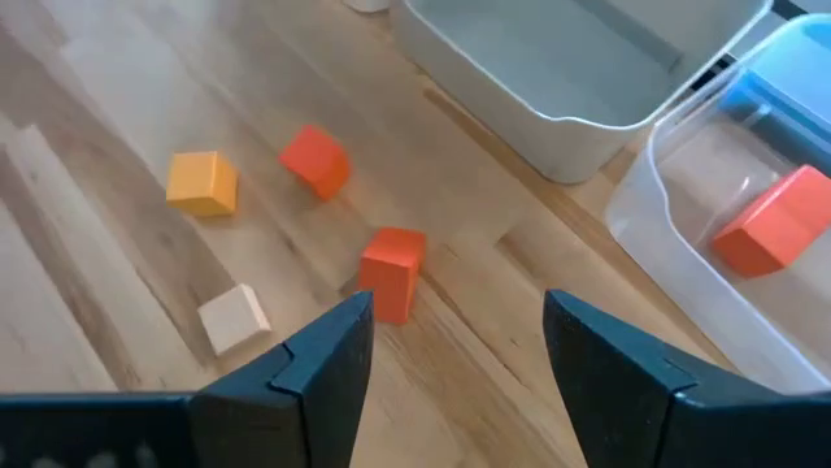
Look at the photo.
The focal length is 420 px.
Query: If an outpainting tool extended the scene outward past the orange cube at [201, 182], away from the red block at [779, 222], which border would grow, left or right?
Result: left
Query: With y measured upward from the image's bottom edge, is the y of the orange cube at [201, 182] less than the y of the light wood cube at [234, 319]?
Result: no
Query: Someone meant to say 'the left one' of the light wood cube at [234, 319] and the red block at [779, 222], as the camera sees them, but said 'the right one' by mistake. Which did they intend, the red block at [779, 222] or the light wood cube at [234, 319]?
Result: the light wood cube
